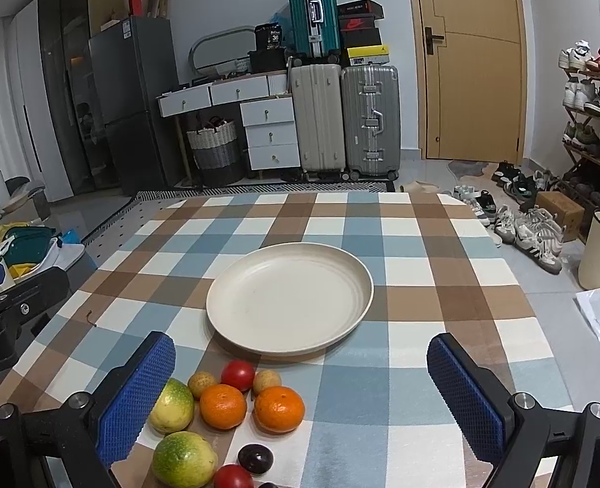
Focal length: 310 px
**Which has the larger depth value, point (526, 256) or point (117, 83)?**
Seen from the camera, of point (526, 256) and point (117, 83) the further one is point (117, 83).

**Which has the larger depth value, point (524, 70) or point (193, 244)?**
Seen from the camera, of point (524, 70) and point (193, 244) the further one is point (524, 70).

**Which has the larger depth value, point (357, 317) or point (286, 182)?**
Seen from the camera, of point (357, 317) and point (286, 182) the further one is point (286, 182).

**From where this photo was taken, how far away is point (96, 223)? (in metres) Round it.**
Relative to the camera, point (96, 223) sits at a depth of 1.9 meters.

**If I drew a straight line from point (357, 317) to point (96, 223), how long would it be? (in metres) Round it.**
From point (357, 317) to point (96, 223) it is 2.3 meters.

